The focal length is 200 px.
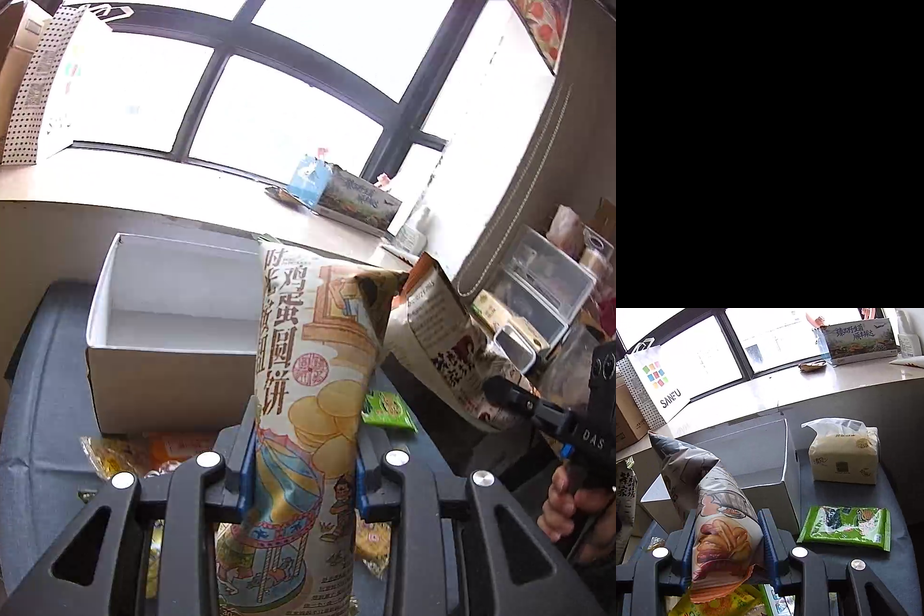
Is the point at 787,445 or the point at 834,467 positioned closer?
the point at 787,445

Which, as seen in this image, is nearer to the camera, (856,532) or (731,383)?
(856,532)

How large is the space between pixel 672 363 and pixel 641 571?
3.926 feet

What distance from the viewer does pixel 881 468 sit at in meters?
0.381

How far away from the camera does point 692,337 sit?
868 mm

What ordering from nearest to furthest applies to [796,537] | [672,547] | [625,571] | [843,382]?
[625,571] → [672,547] → [796,537] → [843,382]

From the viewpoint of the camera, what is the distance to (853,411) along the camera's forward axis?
1.491 feet

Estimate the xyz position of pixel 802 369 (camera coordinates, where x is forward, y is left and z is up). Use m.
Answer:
(0.685, -0.133, 0.341)

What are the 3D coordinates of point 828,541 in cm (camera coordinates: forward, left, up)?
(27.7, -9.3, -11.8)

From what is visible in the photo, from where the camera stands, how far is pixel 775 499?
275mm

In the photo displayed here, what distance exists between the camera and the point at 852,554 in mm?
257

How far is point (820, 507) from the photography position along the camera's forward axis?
1.105 ft

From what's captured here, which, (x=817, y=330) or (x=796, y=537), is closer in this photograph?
(x=796, y=537)

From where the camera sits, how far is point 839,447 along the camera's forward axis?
349 millimetres

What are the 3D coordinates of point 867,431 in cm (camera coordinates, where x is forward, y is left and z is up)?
(34.1, -18.6, 5.6)

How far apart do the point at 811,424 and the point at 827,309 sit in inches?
31.49

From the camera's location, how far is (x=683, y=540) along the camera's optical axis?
7.9cm

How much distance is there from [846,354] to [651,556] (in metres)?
0.792

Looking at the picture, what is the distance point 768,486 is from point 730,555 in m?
0.183

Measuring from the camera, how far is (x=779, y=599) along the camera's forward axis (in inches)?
8.16

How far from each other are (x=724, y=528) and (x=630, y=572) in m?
0.047

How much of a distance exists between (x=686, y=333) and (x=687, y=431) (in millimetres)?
696

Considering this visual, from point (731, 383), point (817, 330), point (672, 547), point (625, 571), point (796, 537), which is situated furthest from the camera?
point (731, 383)
